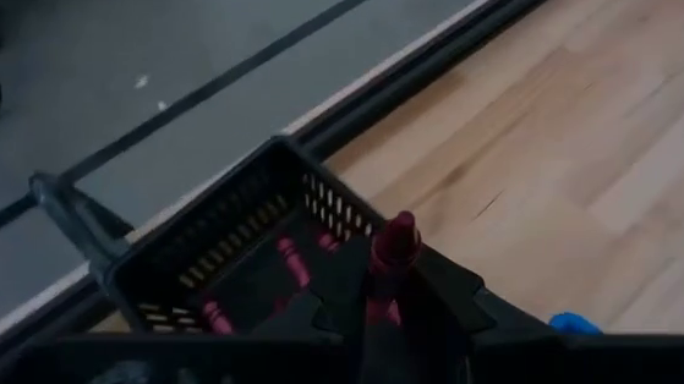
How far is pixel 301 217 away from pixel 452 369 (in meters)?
0.18

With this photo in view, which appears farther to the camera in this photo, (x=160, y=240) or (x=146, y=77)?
(x=146, y=77)

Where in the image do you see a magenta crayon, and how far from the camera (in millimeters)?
[394,242], 80 millimeters

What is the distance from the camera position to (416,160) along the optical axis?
25.8cm

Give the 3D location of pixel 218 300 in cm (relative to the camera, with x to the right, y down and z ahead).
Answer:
(-7.0, 6.1, 22.7)

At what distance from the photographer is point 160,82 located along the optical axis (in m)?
1.28

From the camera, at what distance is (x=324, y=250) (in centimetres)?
23.4

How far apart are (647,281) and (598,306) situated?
31 mm

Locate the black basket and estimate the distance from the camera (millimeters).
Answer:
(202, 269), 228 millimeters

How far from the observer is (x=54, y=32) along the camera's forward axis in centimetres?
148.2

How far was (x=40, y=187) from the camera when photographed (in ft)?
0.77

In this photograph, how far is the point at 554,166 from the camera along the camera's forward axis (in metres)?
0.24

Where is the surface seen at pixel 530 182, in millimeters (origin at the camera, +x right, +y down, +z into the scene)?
(116, -6, 241)

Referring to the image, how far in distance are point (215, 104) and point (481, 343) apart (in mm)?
1256

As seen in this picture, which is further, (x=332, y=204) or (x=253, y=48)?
(x=253, y=48)

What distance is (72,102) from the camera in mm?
1282

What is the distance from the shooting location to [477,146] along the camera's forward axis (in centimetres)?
25.8

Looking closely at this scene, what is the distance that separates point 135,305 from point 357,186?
0.14 m

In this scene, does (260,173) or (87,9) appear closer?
(260,173)
